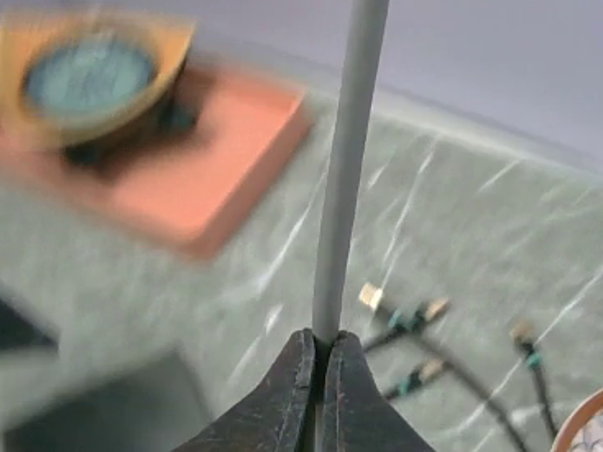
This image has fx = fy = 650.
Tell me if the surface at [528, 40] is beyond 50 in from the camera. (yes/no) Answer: no
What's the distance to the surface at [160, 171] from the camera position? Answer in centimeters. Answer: roughly 72.1 cm
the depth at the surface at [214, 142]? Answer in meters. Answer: roughly 0.738 m
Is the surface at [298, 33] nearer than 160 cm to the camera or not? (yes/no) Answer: yes
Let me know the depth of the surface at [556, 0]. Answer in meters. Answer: roughly 0.555 m
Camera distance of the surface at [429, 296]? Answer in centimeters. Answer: roughly 59.2 cm
